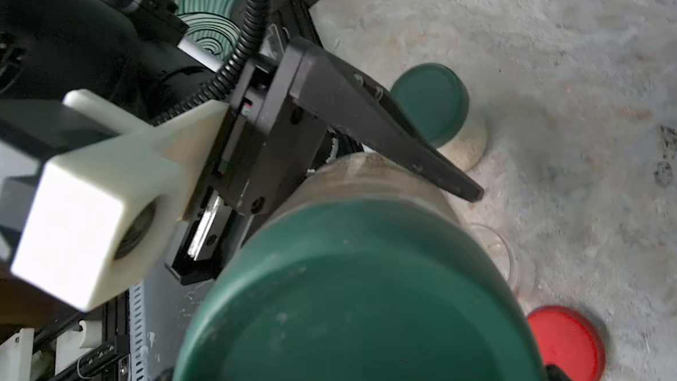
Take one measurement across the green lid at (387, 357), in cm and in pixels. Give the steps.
Real size ≈ 7.3 cm
Edges: (179, 357), (539, 357)
Size in pixels = 539 − 179 = 360 px
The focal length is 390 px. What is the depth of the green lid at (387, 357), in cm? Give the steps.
Distance from the camera = focal length × real size / size in pixels = 390 × 7.3 / 360 = 7.9 cm
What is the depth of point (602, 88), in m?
0.41
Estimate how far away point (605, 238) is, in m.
0.37
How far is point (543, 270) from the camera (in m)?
0.39
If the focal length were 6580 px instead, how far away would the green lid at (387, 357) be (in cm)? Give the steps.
Distance from the camera = focal length × real size / size in pixels = 6580 × 7.3 / 360 = 133.4 cm
